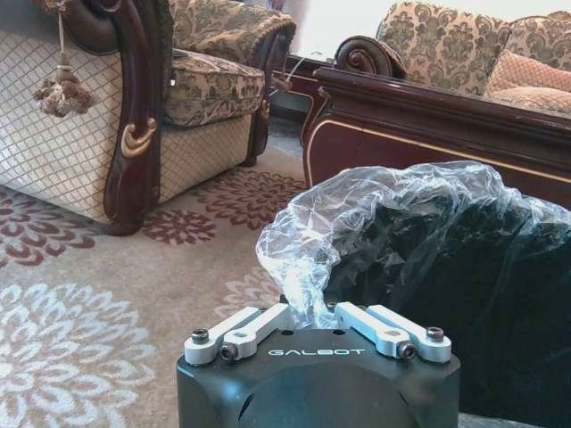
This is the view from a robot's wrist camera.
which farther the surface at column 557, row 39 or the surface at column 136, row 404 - the surface at column 557, row 39
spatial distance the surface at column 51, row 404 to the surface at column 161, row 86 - 710 mm
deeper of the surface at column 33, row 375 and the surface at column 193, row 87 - the surface at column 193, row 87
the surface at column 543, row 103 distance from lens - 1613 mm
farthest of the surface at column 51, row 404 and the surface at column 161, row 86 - the surface at column 161, row 86
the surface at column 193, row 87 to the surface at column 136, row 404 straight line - 770 mm
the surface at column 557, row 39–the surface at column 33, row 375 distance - 2788 mm
